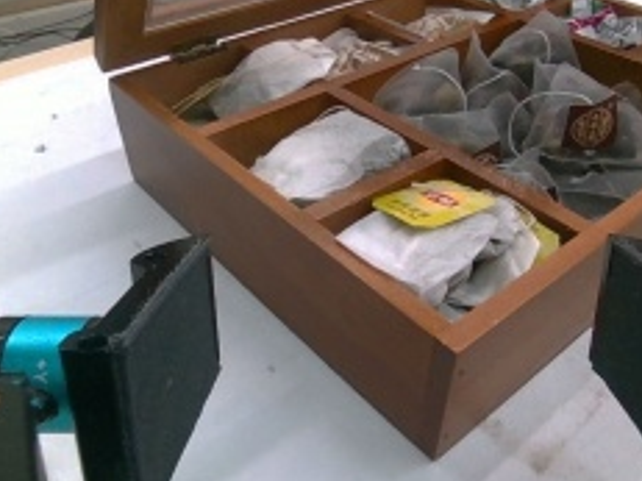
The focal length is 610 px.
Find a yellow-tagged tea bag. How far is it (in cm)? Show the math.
Position in the image: (432, 204)
Endpoints: (373, 204), (490, 204)
Span in pixels = 490 - 373 = 117 px
Real span ~ 3.6 cm
Distance = focal length * real span / span in pixels = 610 * 3.6 / 117 = 18.8 cm
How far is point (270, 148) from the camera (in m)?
0.235
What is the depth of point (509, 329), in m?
0.161
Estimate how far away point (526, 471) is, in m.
0.179
